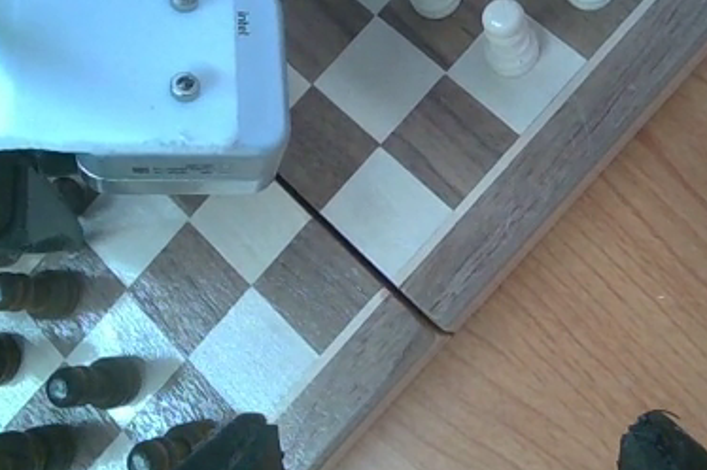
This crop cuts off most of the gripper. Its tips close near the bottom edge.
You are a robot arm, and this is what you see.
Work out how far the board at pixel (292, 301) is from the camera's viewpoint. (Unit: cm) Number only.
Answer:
22.2
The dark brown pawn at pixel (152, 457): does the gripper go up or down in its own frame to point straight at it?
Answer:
down
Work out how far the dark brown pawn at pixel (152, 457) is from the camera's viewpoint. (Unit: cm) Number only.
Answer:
19.6
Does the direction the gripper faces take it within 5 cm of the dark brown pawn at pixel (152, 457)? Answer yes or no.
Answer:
no
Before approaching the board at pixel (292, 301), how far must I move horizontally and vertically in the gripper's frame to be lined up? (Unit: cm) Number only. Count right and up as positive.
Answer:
[-4.8, -5.4]
